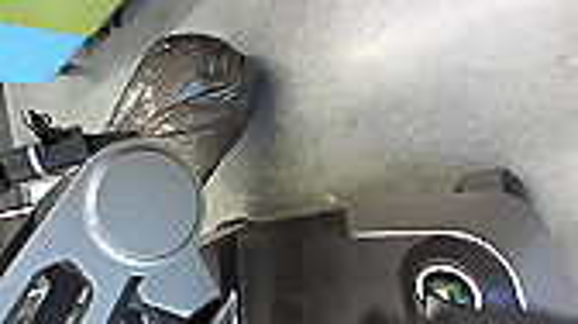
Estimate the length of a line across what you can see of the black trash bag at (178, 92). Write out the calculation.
Physical span ≈ 22.6 cm
Edge pixels: (138, 71), (241, 126)
Span in the image = √((241 − 138)² + (126 − 71)²) = 117 px
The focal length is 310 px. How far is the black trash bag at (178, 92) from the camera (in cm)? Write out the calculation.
Distance from the camera = focal length × physical span / span in the image = 310 × 22.6 / 117 = 59.9 cm
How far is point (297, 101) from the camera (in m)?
0.711
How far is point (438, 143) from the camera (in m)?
0.537
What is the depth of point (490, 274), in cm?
26.2
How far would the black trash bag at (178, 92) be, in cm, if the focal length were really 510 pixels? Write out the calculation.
Distance from the camera = focal length × physical span / span in the image = 510 × 22.6 / 117 = 98.5 cm
